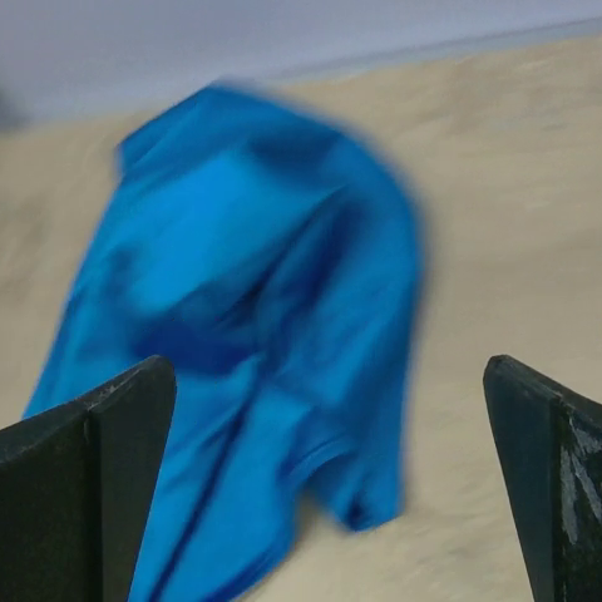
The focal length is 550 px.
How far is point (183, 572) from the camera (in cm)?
31.2
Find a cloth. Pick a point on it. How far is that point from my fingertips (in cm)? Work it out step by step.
Where the fingertips would meet: at (329, 366), depth ≈ 15.0 cm
Cloth: at (248, 276), depth ≈ 30.5 cm
Forward = object depth − fingertip depth = 30.5 − 15.0 = 15.5 cm
Right of the fingertips ≈ -4.7 cm
Down from the fingertips ≈ -3.4 cm
Total distance = √(forward² + right² + down²) = √(15.5² + (-4.7)² + (-3.4)²) = 16.5 cm
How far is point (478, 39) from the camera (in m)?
0.428
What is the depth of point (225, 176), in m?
0.295
